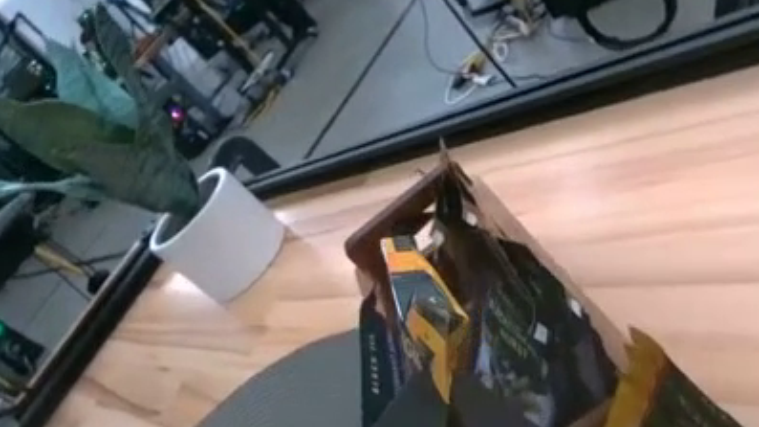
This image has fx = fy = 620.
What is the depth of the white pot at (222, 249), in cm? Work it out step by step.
Physical size: about 8.9 cm
Opposite edges: (184, 275), (256, 199)
Size in pixels = sqrt((256 - 184)^2 + (275 - 199)^2) = 105 px
Distance = focal length * physical size / size in pixels = 620 * 8.9 / 105 = 52.6 cm
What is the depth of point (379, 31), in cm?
385.4
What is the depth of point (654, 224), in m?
0.277
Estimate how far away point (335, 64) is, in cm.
405.5
